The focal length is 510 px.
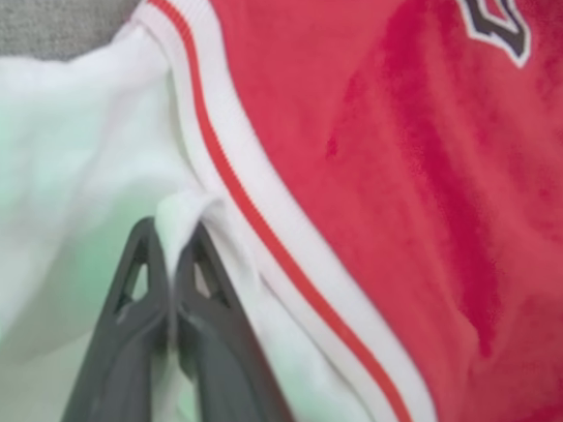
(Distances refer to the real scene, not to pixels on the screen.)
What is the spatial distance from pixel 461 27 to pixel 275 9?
5.1 centimetres

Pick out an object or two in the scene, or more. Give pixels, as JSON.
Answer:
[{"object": "white sleeve", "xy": [30, 169]}]

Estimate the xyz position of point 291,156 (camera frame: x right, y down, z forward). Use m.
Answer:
(0.002, -0.012, 0.111)

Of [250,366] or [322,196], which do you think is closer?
[250,366]

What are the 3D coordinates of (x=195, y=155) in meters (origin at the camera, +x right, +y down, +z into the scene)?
(-0.018, -0.011, 0.103)

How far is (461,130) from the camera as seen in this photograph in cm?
13.3

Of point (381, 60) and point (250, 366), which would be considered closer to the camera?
point (250, 366)

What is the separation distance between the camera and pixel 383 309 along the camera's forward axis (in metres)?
0.117

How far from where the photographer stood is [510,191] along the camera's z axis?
13.8cm

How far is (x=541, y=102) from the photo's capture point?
5.70 inches

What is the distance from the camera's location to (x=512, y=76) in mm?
141

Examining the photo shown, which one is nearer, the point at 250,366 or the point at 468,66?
the point at 250,366

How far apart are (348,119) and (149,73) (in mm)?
47

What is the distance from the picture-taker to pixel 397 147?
127 millimetres

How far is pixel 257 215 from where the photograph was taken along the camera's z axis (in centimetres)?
10.5

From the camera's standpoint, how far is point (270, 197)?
4.21 inches

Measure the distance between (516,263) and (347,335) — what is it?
48mm
